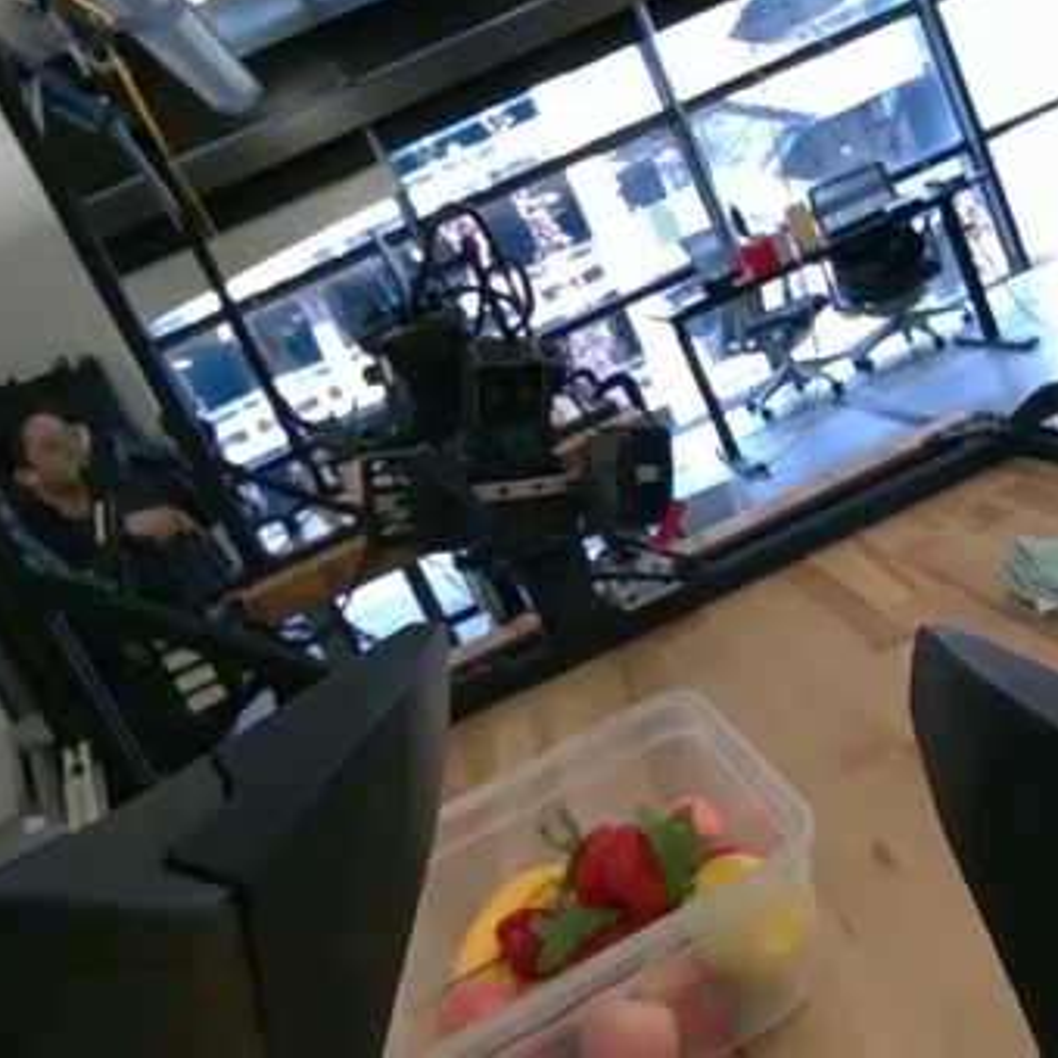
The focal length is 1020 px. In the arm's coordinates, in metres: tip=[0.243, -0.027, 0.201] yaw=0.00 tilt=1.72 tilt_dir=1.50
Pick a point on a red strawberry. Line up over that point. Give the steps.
Red strawberry: pixel (514, 931)
Where the gripper would land: below the picture
Error right in the picture ~ -0.129 m
Error up in the picture ~ 0.261 m
Picture right, in the arm's axes = (cos(yaw), sin(yaw)) = (cos(0.00), sin(0.00)) = (1.000, 0.000)
Picture up, in the arm's axes = (-sin(yaw), cos(yaw)) = (0.000, 1.000)
Move = error right * picture right + error up * picture up = -0.129 * (1.000, 0.000) + 0.261 * (0.000, 1.000) = (-0.129, 0.261) m
New position = tip + move = (0.243, -0.027) + (-0.129, 0.261) = (0.114, 0.234) m
Length of the move = sqrt((-0.129)**2 + 0.261**2) = 0.291 m
Already lined up (within 0.02 m)? 0.291 >= 0.02, so no
